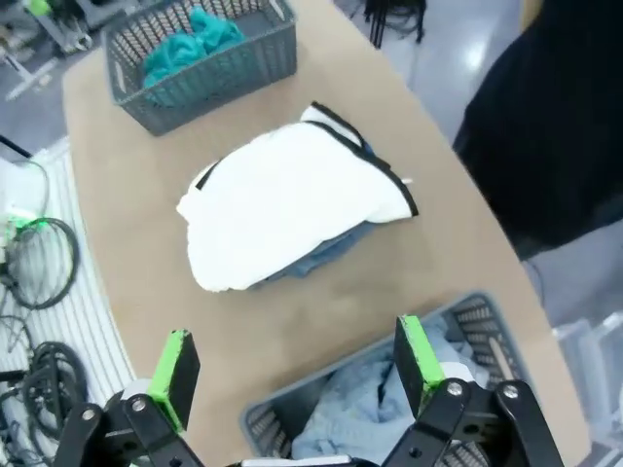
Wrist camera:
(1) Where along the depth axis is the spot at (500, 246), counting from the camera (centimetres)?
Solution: 48.1 cm.
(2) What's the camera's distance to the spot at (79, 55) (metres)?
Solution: 1.747 m.
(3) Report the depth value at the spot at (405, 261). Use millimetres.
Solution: 486 mm.
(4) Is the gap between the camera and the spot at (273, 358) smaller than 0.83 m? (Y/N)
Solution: Y.
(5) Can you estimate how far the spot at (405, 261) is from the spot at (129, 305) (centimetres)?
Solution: 41.9 cm.
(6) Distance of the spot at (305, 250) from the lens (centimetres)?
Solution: 43.3 cm.
